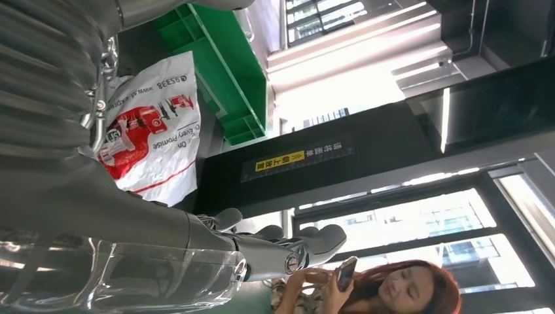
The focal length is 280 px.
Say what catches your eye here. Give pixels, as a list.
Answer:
- phone (346, 272)
- bag (157, 137)

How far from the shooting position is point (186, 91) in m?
0.407
